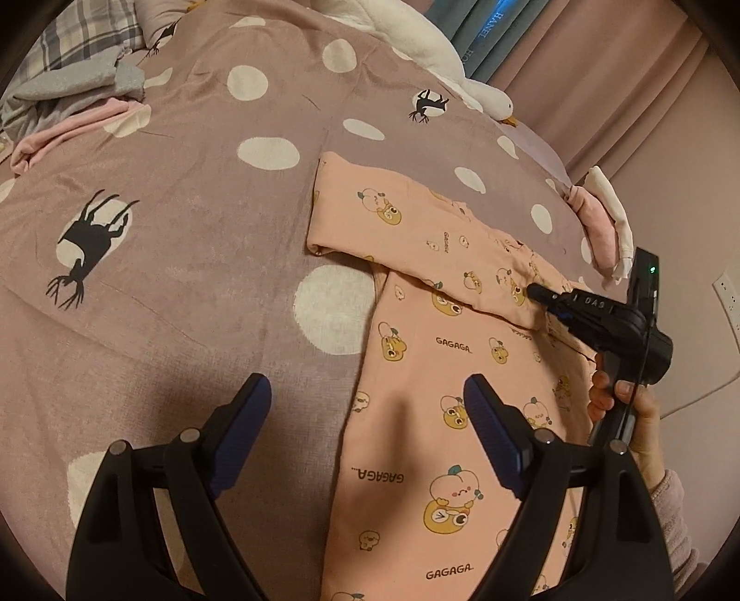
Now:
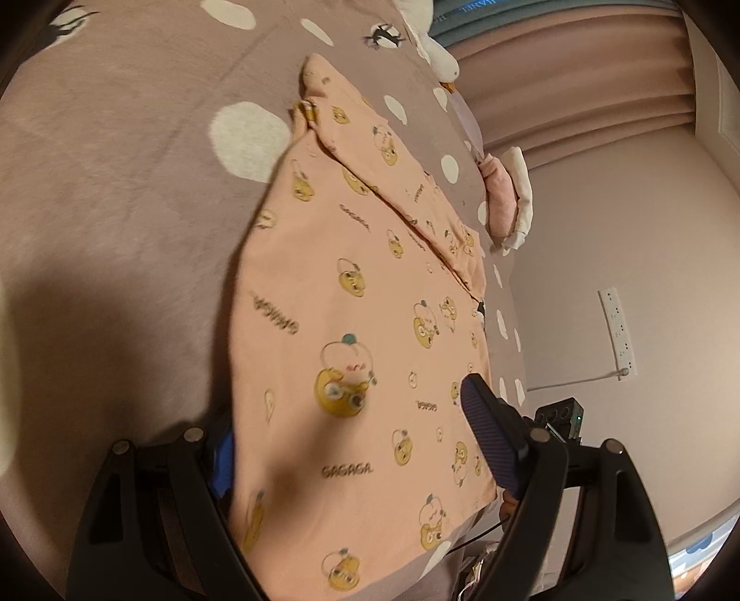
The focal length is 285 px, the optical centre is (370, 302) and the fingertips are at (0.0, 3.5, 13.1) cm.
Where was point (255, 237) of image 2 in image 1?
[353, 420]
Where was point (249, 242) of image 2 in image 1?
[349, 425]
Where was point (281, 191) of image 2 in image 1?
[375, 363]
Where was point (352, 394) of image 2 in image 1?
[456, 514]
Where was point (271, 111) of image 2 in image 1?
[346, 264]
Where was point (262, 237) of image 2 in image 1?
[359, 418]
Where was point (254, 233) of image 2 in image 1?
[352, 417]
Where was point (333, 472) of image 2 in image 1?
[436, 575]
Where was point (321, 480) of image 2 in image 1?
[425, 581]
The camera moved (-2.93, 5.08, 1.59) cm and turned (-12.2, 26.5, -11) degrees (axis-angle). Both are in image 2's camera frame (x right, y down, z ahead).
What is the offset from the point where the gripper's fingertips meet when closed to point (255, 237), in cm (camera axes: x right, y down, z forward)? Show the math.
Match in image 1: (353, 420)
Lens distortion: too large to triangulate
Depth by eye ≈ 11.5 cm
Right of the camera ≈ -5.0 cm
Down from the camera ≈ -2.8 cm
Offset = (right, down, depth) - fingertips = (-5.0, -2.8, 11.5) - (0.0, 3.5, 13.1) = (-5.0, -6.3, -1.6) cm
Is that point where the fingertips would close? no
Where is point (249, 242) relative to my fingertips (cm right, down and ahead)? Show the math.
Match in image 1: (349, 425)
Lens distortion: too large to triangulate
Depth by eye ≈ 11.2 cm
Right of the camera ≈ -5.2 cm
Down from the camera ≈ -2.6 cm
Offset = (right, down, depth) - fingertips = (-5.2, -2.6, 11.2) - (0.0, 3.5, 13.1) = (-5.2, -6.1, -1.9) cm
Is that point where the fingertips would close? no
